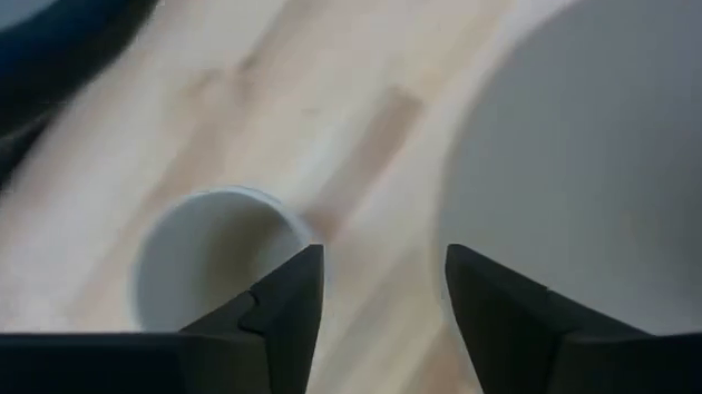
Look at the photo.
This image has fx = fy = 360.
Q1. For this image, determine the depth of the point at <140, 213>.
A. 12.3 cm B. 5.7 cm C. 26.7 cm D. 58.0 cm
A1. C. 26.7 cm

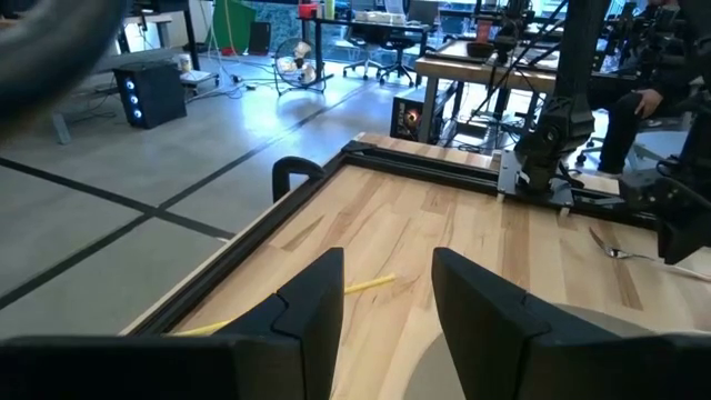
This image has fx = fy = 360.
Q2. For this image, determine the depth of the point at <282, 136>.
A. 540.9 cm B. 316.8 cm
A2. B. 316.8 cm

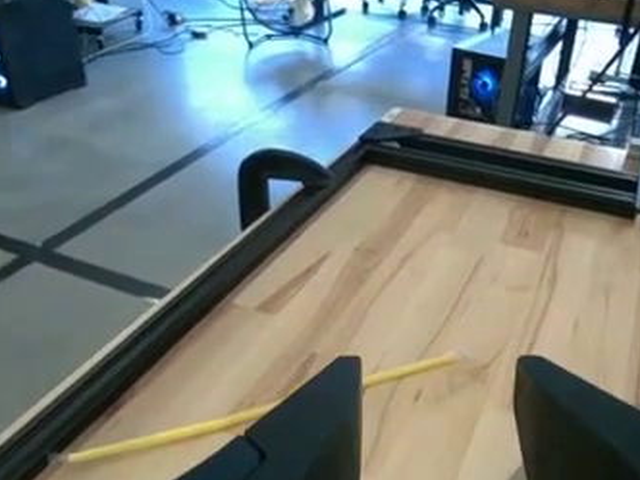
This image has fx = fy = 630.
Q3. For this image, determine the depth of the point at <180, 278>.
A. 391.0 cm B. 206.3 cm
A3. B. 206.3 cm

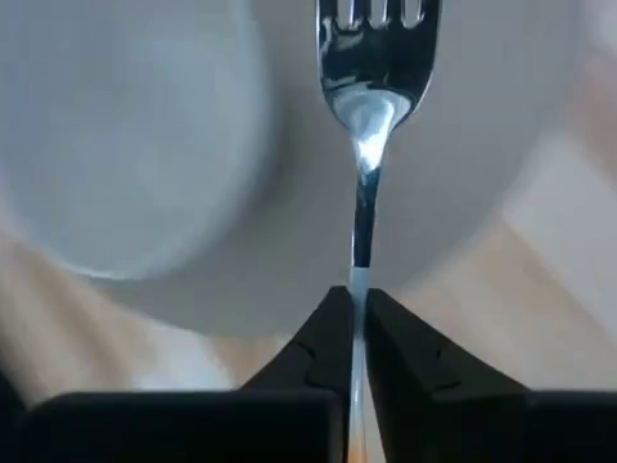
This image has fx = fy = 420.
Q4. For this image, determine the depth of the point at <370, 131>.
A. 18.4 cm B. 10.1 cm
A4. B. 10.1 cm

